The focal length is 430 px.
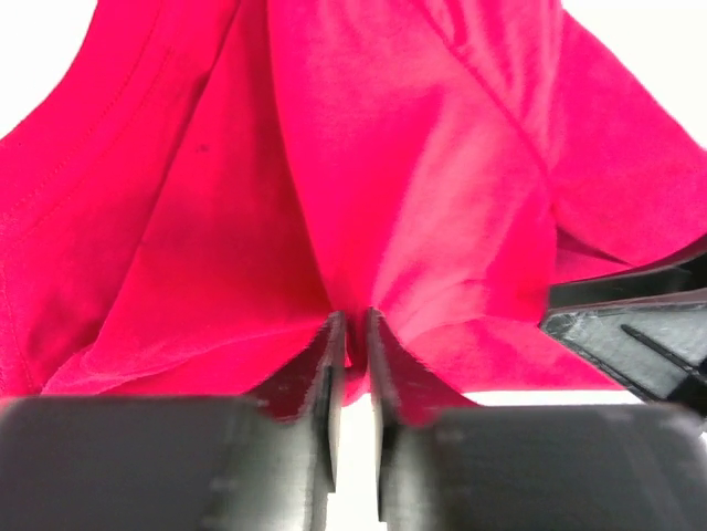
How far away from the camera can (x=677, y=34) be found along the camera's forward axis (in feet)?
0.968

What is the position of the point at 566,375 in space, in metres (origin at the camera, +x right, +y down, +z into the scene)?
(0.146, 0.077, 0.305)

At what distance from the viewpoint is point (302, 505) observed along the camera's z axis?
0.225ft

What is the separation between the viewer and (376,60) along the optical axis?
0.175m

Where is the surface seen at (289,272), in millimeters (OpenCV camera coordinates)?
(-28, 2, 177)

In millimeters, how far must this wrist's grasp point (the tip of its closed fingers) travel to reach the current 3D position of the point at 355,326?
12

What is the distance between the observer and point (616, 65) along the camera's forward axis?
0.834ft

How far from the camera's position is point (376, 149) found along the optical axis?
0.596ft

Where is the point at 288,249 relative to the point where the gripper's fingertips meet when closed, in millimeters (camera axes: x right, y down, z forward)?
(-27, -26, 27)

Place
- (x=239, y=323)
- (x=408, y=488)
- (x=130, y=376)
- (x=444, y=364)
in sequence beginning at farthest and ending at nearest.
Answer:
1. (x=444, y=364)
2. (x=239, y=323)
3. (x=130, y=376)
4. (x=408, y=488)

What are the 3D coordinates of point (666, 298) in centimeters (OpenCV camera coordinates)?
(14.4, 1.4, 20.1)

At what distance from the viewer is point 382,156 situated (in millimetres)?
183

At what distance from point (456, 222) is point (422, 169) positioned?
3.7 centimetres

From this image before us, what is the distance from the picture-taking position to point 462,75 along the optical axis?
0.197 metres

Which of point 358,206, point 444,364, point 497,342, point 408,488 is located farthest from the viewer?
point 497,342

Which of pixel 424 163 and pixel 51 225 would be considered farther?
pixel 424 163

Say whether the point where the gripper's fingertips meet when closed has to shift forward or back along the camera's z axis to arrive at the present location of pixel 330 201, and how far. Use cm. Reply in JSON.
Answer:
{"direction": "forward", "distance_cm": 2.4}

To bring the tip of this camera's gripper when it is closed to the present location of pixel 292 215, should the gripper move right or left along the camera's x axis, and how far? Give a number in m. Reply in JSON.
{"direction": "left", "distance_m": 0.025}

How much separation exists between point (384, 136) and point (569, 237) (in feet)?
0.518

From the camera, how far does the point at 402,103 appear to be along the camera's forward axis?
7.28 inches

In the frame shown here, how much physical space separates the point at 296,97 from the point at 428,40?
66mm

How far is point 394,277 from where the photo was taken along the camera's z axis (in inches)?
7.52

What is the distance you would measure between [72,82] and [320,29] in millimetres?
85

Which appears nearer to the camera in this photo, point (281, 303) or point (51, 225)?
point (51, 225)

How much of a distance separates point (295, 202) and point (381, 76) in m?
0.063

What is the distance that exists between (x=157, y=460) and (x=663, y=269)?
10.72 inches

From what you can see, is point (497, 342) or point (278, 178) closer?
point (278, 178)
